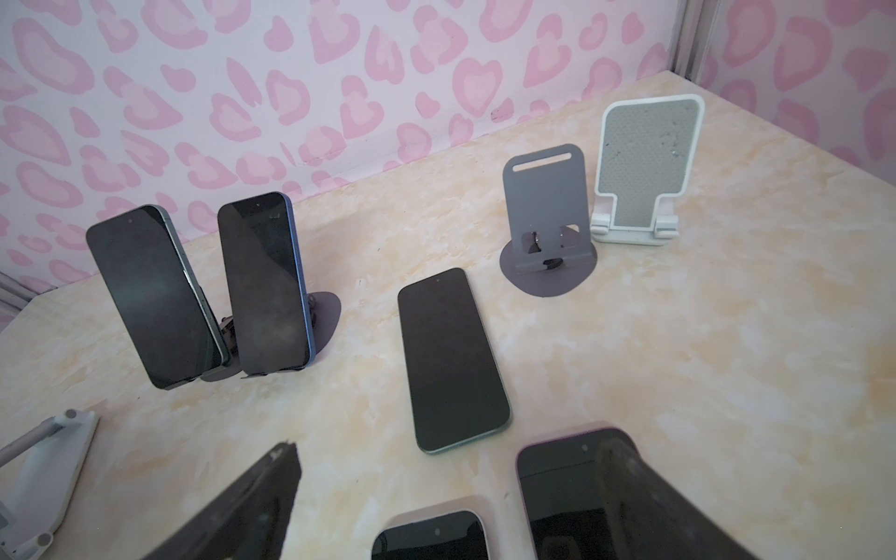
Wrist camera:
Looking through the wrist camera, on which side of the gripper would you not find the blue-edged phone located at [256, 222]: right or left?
right
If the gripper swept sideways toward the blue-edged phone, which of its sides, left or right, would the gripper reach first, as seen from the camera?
right
